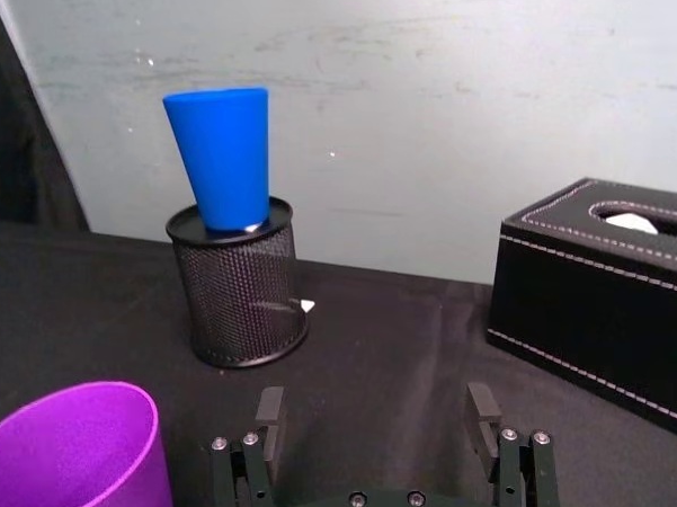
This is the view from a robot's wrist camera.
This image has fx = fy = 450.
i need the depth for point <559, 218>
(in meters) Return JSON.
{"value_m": 0.281}
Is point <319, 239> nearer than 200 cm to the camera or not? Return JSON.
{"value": true}
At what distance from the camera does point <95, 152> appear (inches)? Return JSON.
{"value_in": 35.2}
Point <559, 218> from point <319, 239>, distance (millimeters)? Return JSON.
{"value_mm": 522}
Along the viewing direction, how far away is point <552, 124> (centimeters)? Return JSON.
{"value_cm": 55.4}
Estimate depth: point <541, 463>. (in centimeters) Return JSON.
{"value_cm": 12.7}
